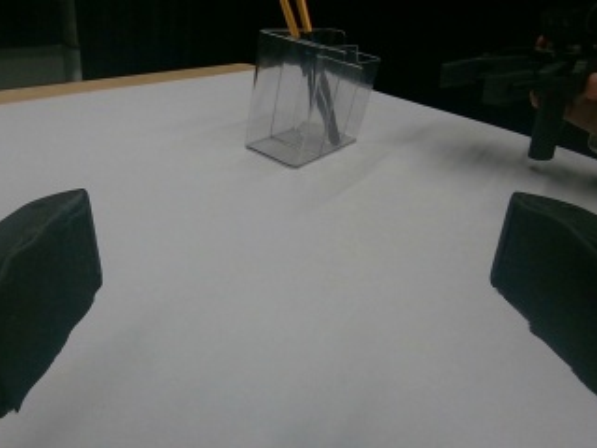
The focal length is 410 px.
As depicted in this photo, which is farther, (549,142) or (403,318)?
(549,142)

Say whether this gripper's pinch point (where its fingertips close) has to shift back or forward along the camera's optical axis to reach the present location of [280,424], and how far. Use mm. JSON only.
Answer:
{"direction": "forward", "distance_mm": 47}

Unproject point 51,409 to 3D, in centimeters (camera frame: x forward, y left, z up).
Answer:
(13.9, 8.9, -6.7)

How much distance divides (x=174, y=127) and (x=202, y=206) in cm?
14.5

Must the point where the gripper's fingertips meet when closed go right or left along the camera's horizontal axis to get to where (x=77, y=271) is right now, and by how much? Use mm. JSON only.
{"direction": "left", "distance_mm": 39}

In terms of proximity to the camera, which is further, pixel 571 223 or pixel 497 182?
pixel 497 182

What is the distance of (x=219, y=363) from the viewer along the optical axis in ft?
0.565

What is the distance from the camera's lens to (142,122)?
0.385 meters

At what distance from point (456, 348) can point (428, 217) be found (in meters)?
0.137

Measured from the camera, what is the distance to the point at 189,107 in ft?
1.456

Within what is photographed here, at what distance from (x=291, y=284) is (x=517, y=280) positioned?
0.499ft

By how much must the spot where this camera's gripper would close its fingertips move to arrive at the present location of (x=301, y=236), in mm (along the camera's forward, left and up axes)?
(161, -5, -13)

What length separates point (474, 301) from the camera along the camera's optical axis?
24.8cm

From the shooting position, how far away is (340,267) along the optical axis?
0.249 metres

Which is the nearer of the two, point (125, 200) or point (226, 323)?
point (226, 323)

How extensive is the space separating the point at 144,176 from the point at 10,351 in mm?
254

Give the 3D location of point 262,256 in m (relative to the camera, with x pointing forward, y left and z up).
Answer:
(0.242, 0.022, -0.020)

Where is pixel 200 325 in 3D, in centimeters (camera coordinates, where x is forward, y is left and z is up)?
(18.7, 4.6, -4.8)

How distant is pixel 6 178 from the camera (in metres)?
0.256

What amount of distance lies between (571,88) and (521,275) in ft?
1.187

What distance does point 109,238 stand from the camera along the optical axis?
227 millimetres

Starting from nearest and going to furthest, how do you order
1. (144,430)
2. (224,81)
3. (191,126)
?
(144,430)
(191,126)
(224,81)

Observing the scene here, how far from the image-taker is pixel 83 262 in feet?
0.252

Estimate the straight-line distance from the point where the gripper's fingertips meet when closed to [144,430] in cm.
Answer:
10.0

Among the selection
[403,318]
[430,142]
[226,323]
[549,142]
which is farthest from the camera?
[430,142]

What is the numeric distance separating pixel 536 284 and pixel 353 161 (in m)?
0.328

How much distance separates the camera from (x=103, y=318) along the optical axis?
17.8cm
